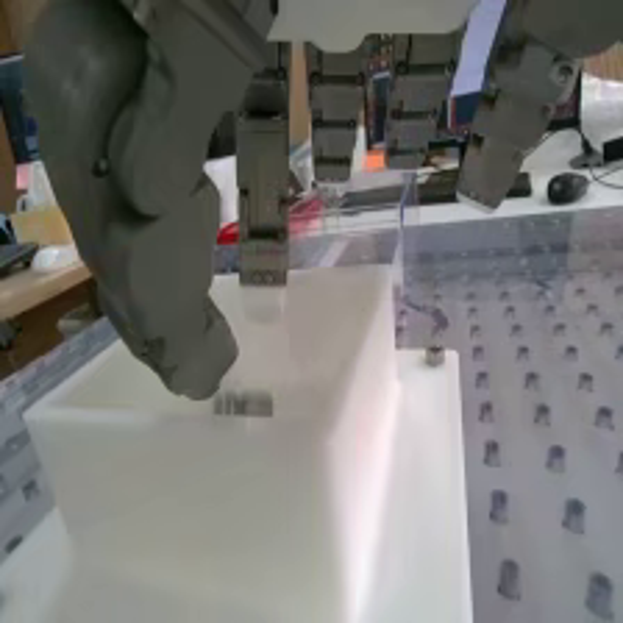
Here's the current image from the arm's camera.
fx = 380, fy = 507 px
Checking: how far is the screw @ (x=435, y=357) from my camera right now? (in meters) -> Looks like 0.230 m.
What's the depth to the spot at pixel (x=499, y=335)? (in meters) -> Estimated at 0.252 m.
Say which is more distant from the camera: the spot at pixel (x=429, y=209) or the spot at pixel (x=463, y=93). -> I'd go with the spot at pixel (x=463, y=93).
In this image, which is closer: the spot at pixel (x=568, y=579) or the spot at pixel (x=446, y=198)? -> The spot at pixel (x=568, y=579) is nearer.
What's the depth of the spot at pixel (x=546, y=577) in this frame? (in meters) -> The depth is 0.123 m.
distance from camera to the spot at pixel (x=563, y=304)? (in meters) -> It's 0.271 m away.
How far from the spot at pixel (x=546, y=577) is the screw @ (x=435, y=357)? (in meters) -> Around 0.115 m.
